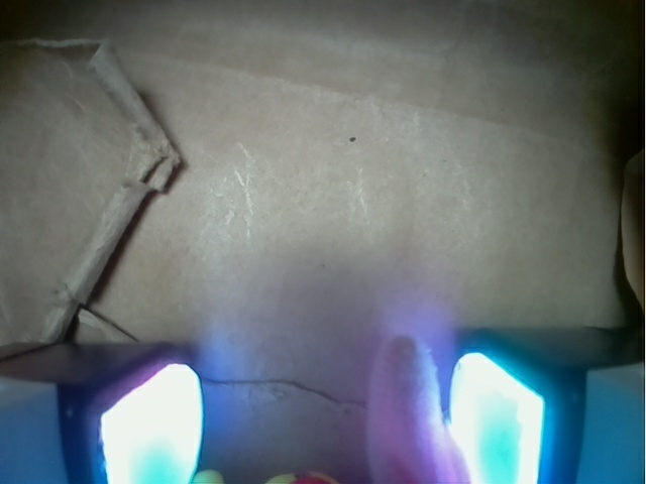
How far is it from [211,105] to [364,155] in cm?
4.4

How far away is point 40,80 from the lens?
92mm

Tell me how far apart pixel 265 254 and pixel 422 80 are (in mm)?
62

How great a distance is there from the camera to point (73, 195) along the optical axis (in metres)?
0.09

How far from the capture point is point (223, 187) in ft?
0.29

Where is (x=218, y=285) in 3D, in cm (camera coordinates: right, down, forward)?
(-2.3, 1.0, 8.8)

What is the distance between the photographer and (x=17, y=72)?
3.62 inches

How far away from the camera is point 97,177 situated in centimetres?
9.0

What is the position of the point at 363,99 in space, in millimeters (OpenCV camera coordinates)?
(15, -39, 87)

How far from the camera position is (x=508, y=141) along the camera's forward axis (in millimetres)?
83

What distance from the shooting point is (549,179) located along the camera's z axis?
0.08m

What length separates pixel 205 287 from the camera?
8.8cm

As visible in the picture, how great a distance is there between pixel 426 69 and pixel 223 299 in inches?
3.19
